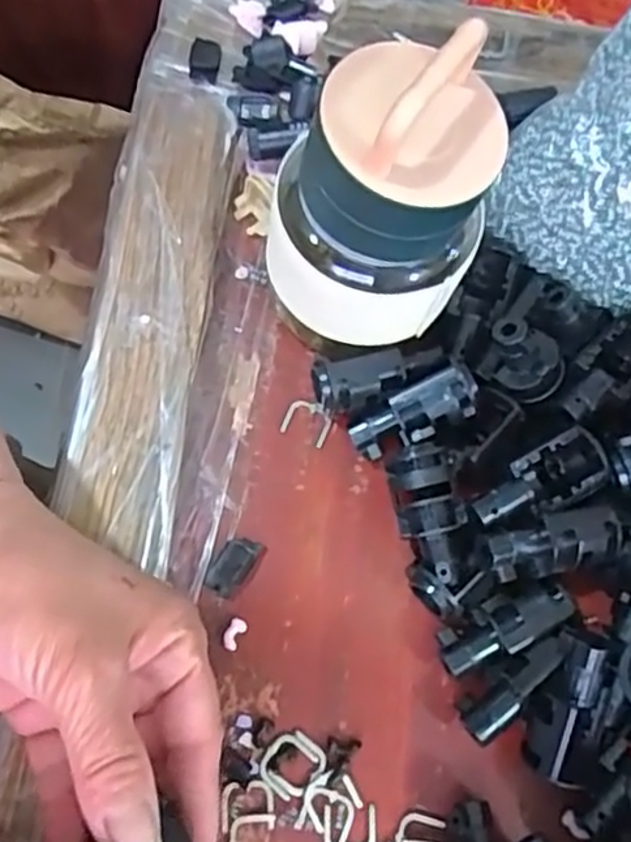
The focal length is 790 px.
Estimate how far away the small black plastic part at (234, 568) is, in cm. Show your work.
Opposite edges: (249, 539), (215, 595)
Actual size ≈ 2.5 cm
Size in pixels = √((249 − 215)² + (595 − 539)²) = 66 px
Distance = focal length × actual size ÷ size in pixels = 790 × 2.5 ÷ 66 = 29.9 cm
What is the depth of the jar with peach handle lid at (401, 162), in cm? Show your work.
Opposite edges: (470, 18), (373, 345)
Actual size ≈ 11.6 cm
Size in pixels = √((470 − 373)² + (345 − 18)²) = 341 px
Distance = focal length × actual size ÷ size in pixels = 790 × 11.6 ÷ 341 = 26.9 cm
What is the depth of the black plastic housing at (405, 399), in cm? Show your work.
Opposite edges: (315, 392), (478, 392)
Actual size ≈ 6.5 cm
Size in pixels = 478 − 315 = 163 px
Distance = focal length × actual size ÷ size in pixels = 790 × 6.5 ÷ 163 = 31.5 cm
